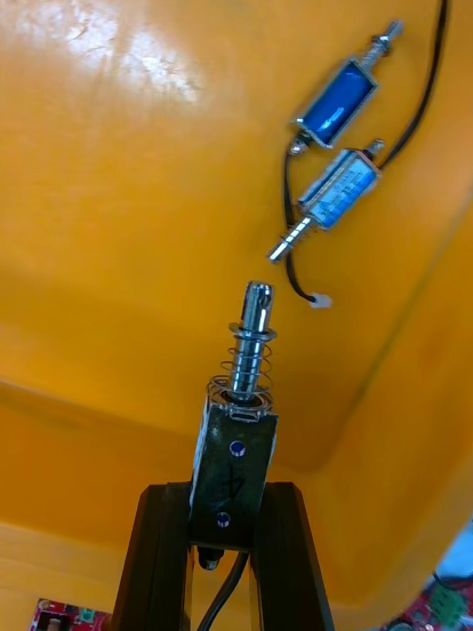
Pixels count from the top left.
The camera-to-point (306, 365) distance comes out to 211 millimetres.
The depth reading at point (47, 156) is 166 millimetres.
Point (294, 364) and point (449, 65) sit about 137 millimetres from each other.
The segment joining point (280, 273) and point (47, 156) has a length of 105 millimetres.
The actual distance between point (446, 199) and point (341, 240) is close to 47 millimetres.
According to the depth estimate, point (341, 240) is 189 millimetres from the camera.
